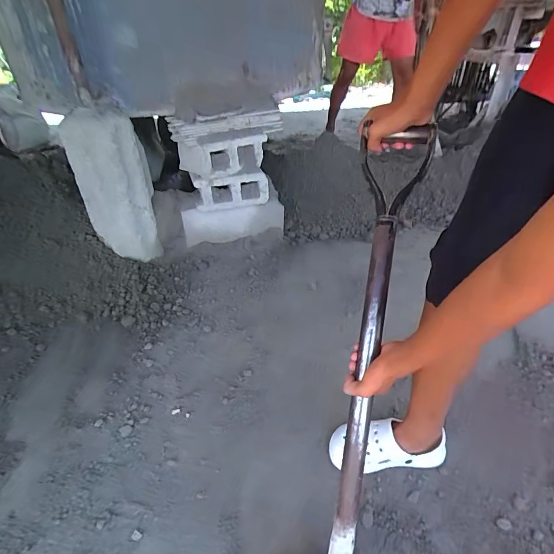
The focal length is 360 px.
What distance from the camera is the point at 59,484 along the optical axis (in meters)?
0.741

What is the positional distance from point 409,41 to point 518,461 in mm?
2145

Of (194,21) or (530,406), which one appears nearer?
(530,406)

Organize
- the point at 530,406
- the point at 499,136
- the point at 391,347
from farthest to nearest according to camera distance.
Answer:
the point at 530,406 → the point at 391,347 → the point at 499,136

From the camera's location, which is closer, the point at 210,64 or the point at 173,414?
the point at 173,414

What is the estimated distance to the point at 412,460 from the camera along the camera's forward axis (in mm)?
729

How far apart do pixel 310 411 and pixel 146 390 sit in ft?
1.368

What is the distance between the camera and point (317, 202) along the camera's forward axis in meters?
1.606

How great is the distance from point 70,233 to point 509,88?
7.942ft

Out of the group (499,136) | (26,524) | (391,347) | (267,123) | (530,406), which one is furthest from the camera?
(267,123)

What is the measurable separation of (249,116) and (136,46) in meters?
0.385

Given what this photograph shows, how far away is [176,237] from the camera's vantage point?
1342mm

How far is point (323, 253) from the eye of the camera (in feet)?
4.604

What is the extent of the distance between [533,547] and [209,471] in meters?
0.616

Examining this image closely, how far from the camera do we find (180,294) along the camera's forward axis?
1.233 metres

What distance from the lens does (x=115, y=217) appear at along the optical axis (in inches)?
44.91

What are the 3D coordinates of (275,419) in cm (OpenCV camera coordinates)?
(-0.3, 33.9, 85.4)

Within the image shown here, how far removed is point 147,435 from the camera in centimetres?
82.4

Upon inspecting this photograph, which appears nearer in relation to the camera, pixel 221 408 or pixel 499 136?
pixel 499 136

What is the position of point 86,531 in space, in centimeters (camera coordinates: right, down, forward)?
(-35.9, 47.9, 67.4)

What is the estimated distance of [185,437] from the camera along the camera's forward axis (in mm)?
816

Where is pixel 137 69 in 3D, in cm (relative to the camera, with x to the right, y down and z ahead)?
(-41.6, -62.0, 106.9)

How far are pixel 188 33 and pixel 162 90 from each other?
179 millimetres
